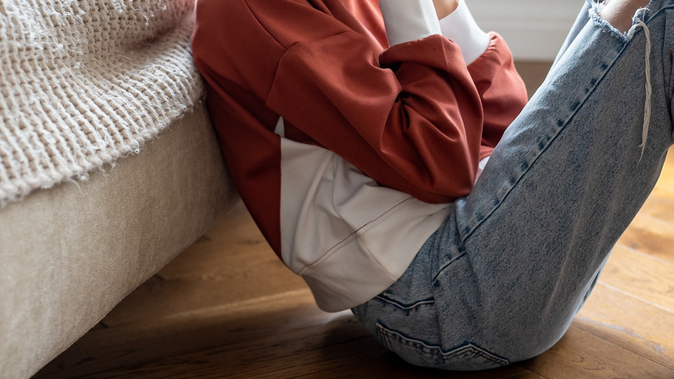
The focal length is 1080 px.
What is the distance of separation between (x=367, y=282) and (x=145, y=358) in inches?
12.3

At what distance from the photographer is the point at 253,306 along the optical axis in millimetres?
1332

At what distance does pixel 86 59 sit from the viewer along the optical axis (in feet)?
3.06

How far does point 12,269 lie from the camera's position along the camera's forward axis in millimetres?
760

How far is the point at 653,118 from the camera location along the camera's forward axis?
907 mm

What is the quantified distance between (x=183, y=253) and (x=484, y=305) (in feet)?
2.20

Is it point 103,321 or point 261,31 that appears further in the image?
point 103,321

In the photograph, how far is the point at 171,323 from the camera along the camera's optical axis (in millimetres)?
1295

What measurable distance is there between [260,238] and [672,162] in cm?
79

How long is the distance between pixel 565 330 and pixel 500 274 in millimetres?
199

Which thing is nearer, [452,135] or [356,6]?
[452,135]

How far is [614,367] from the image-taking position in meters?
1.09

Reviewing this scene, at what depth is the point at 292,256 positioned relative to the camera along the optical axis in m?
1.02

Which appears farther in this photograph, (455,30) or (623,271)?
(623,271)

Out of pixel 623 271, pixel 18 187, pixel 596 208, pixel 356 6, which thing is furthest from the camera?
pixel 623 271

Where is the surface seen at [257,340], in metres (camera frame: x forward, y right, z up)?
(1.23, -0.09, -0.17)

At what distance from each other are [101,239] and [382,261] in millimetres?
249

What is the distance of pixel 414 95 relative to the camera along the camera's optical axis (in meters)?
0.95

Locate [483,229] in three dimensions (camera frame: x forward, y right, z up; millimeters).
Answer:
(949, 130, -36)

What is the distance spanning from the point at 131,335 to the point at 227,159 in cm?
28

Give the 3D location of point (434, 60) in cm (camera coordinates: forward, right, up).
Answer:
(96, 9, 12)

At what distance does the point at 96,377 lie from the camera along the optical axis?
1155 millimetres

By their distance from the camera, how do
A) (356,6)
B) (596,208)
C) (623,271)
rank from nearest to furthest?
(596,208)
(356,6)
(623,271)
